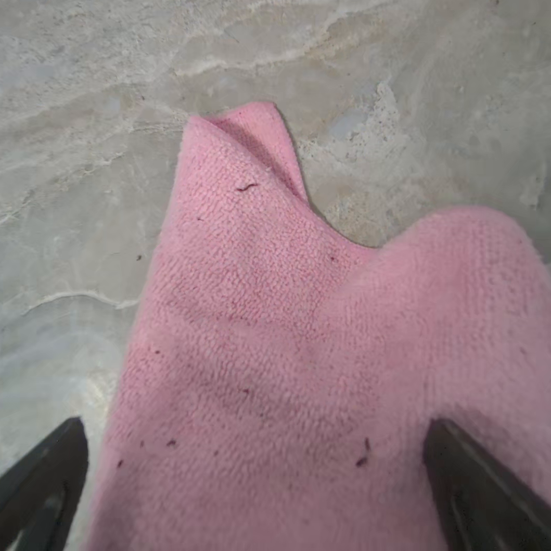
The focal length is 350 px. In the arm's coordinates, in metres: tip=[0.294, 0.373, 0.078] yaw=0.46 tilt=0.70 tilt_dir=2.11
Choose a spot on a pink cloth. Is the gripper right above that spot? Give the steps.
Pink cloth: at (326, 349)
Spot straight below the gripper: (271, 418)
Gap right in the image ≈ 0.020 m
Gap up in the image ≈ 0.020 m
Image right, in the arm's axes = (cos(yaw), sin(yaw)) = (cos(0.46), sin(0.46)) = (0.896, 0.444)
Image up, in the arm's axes = (-sin(yaw), cos(yaw)) = (-0.444, 0.896)
Move = gap right × image right + gap up × image up = 0.020 × (0.896, 0.444) + 0.020 × (-0.444, 0.896) = (0.009, 0.027) m
New position = tip + move = (0.294, 0.373) + (0.009, 0.027) = (0.303, 0.400) m
Length of the move = √(0.009² + 0.027²) = 0.028 m
Lined up (within 0.02 m)? 0.028 ≥ 0.02, so no
